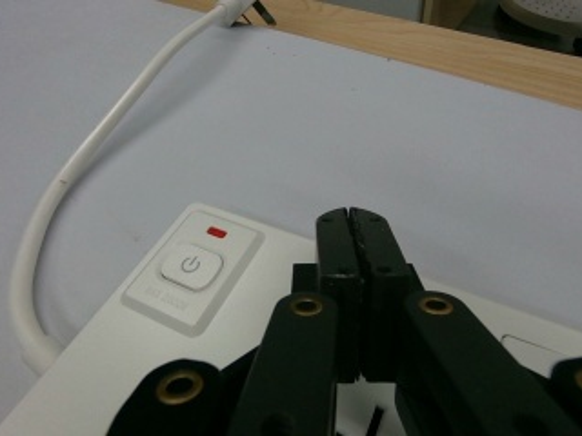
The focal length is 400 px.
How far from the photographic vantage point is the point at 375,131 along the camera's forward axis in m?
0.19

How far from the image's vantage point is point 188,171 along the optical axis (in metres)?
0.19

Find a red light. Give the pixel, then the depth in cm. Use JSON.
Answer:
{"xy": [219, 235], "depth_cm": 12.7}

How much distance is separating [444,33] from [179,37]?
0.19 metres

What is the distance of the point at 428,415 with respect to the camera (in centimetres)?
6.4

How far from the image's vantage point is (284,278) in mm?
115

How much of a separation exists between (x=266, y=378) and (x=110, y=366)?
68 mm

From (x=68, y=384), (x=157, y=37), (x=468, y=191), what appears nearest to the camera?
(x=68, y=384)

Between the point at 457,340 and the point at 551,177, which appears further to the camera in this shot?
the point at 551,177

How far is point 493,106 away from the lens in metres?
0.20

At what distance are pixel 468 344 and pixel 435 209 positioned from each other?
106 millimetres

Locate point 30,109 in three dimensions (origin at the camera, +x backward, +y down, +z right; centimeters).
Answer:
(-23.7, -6.3, -15.1)

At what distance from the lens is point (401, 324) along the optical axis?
73mm

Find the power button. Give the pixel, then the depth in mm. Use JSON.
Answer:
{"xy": [188, 267], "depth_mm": 119}

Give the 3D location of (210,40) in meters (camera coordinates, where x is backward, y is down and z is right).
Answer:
(-0.273, -0.121, -0.055)

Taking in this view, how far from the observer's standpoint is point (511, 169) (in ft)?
0.55

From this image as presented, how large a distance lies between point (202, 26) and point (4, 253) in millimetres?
161

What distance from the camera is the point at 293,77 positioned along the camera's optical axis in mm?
232

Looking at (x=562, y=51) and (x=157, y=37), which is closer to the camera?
(x=157, y=37)
